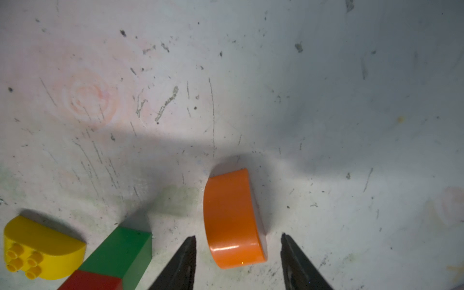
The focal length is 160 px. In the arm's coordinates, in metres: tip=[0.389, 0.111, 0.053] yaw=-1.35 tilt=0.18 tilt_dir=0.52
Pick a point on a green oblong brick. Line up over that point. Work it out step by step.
Green oblong brick: at (121, 258)
Going straight down, the gripper lands at: (235, 236)
Error right in the image ≈ -0.088 m
Error up in the image ≈ -0.033 m
Image right, in the arm's axes = (cos(yaw), sin(yaw)) = (cos(-1.35), sin(-1.35)) = (0.219, -0.976)
Image up, in the arm's axes = (-sin(yaw), cos(yaw)) = (0.976, 0.219)
Move = error right * image right + error up * image up = -0.088 * (0.219, -0.976) + (-0.033) * (0.976, 0.219) = (-0.051, 0.079) m
New position = tip + move = (0.389, 0.111) + (-0.051, 0.079) = (0.338, 0.190) m
Distance to move = sqrt((-0.051)^2 + 0.079^2) = 0.094 m
Lined up to begin with (within 0.02 m)? 0.094 >= 0.02, so no
